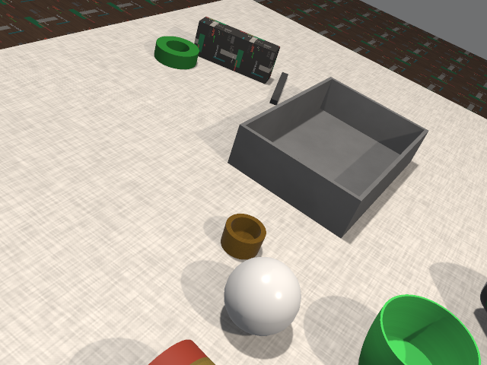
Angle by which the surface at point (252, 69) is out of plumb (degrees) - 0°
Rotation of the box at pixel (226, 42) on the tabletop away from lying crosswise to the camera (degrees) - 19°
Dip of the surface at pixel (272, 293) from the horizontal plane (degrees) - 36°
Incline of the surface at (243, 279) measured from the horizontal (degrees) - 48°
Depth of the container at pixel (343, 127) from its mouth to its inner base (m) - 0.045 m
